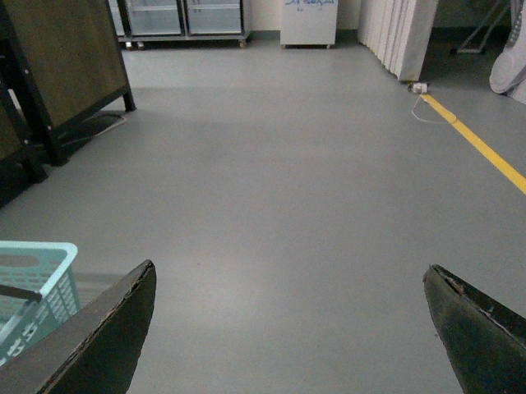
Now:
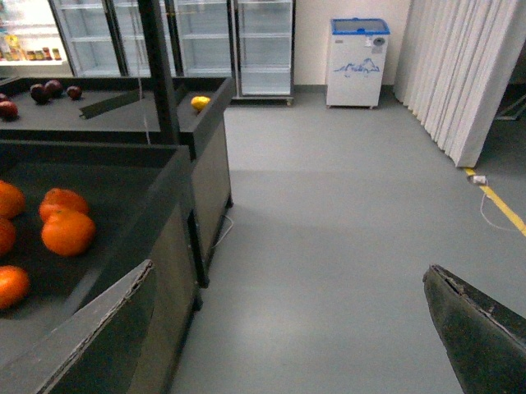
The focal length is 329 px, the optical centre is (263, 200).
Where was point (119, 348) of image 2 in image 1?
on the gripper
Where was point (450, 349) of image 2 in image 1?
on the gripper
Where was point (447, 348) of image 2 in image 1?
on the gripper
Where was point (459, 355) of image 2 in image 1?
on the gripper
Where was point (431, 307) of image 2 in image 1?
on the gripper
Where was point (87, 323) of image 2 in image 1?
on the gripper
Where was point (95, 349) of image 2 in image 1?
on the gripper
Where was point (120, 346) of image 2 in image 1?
on the gripper
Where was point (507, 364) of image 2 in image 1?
on the gripper
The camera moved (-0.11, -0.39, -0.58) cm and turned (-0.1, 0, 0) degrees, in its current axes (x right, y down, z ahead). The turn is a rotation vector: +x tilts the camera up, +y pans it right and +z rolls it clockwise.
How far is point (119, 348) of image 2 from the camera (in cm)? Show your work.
In image 1: it moves with the camera, so can't triangulate
Depth by eye ≈ 7.9 cm
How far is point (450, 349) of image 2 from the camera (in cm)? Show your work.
In image 1: it moves with the camera, so can't triangulate
Depth by eye ≈ 8.8 cm
